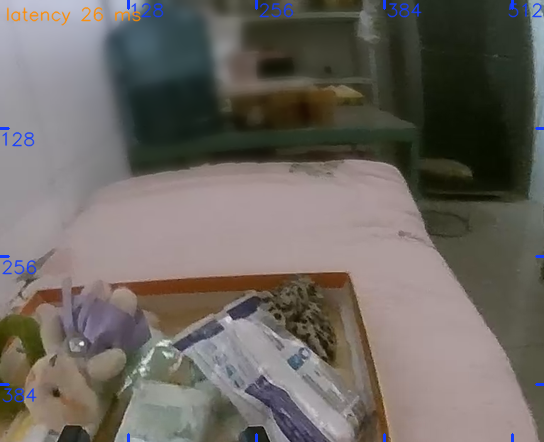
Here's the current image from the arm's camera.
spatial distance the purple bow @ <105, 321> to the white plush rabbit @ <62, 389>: 0.050 m
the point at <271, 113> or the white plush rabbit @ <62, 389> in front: The white plush rabbit @ <62, 389>
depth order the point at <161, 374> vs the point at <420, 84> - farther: The point at <420, 84>
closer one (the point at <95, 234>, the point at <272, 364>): The point at <272, 364>
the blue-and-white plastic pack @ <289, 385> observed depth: 0.228 m
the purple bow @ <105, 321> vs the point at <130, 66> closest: The purple bow @ <105, 321>
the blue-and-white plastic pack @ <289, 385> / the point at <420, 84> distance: 2.085 m
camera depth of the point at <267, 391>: 0.219 m
